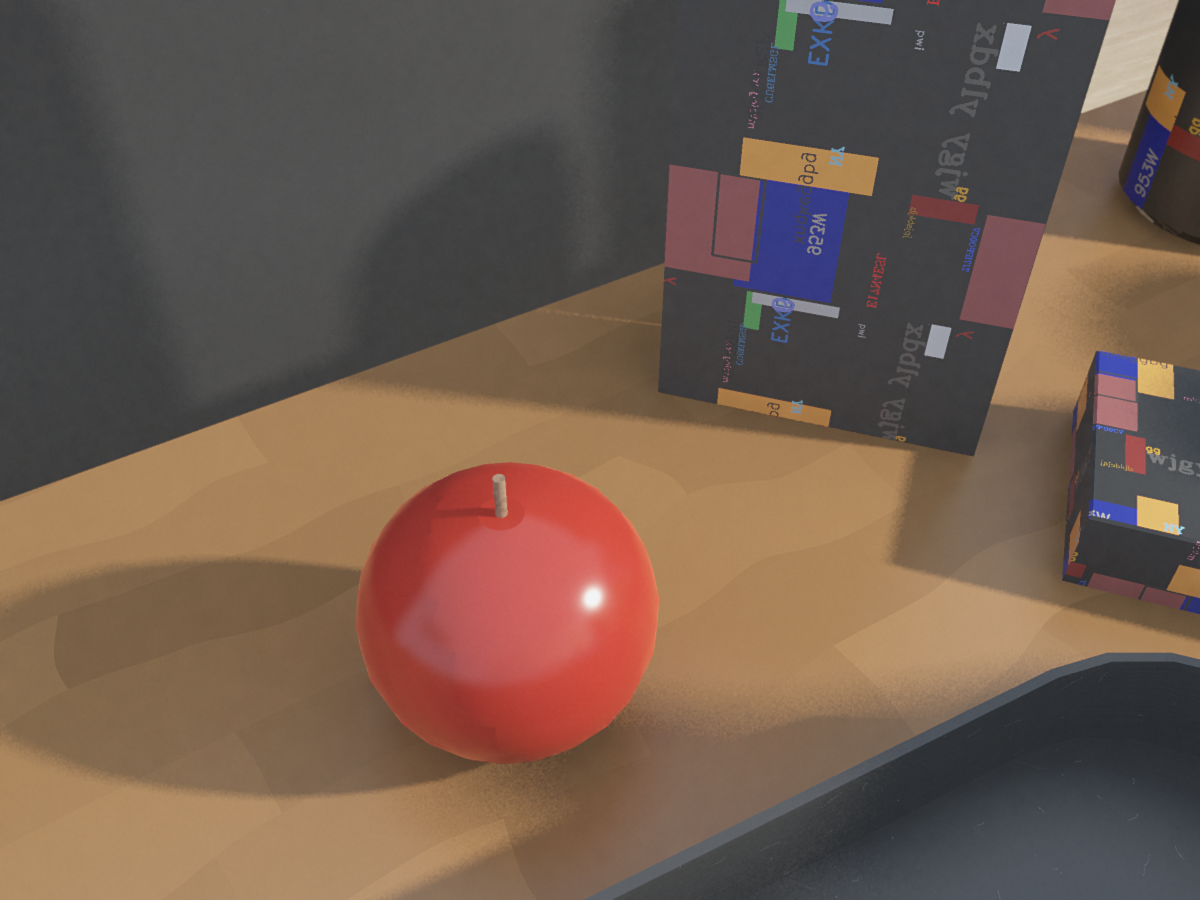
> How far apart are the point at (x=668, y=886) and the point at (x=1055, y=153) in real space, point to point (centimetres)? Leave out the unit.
19.1
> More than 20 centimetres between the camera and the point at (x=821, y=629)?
yes
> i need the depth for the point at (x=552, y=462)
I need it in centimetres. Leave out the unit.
33.9
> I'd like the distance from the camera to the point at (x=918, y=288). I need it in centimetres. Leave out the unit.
30.9
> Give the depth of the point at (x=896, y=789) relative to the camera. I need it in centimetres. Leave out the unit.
23.9
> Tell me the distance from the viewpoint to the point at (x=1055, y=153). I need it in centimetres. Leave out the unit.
27.4
